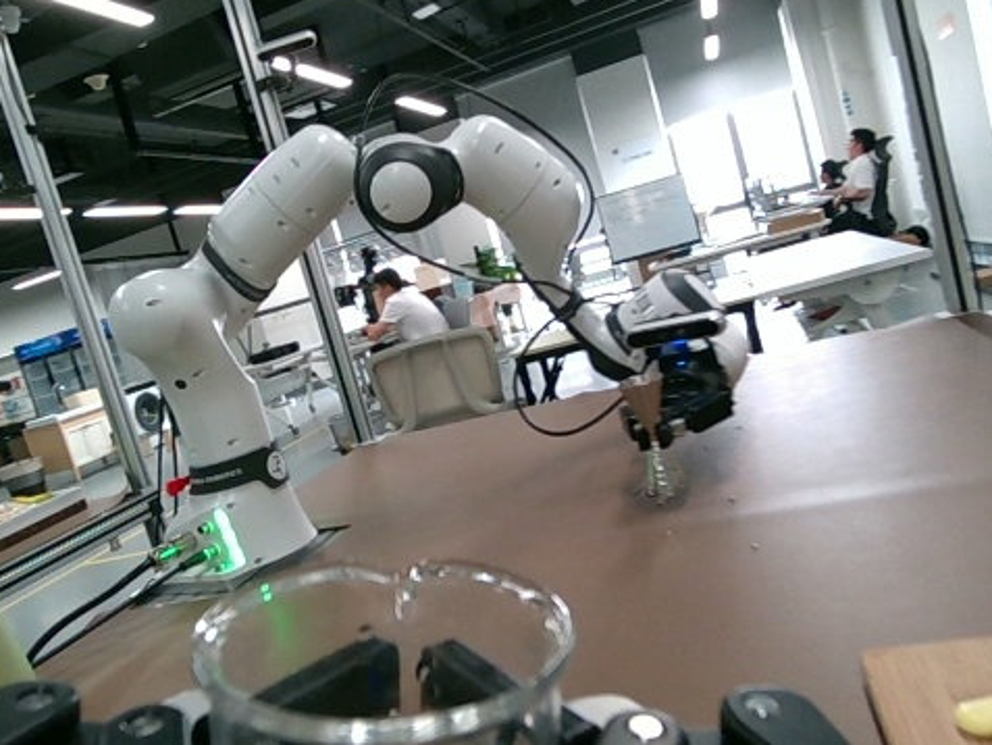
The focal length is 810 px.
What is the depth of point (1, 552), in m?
1.660
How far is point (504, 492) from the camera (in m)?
1.075
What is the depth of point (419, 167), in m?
0.926
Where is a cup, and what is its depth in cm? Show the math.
Pixel: (317, 731)
Edge pixels: (211, 709), (558, 709)
Size in pixels = 558 - 211 = 347 px
Physical size ≈ 4.3 cm
Distance = focal length · physical size / size in pixels = 810 · 4.3 / 347 = 10.0 cm
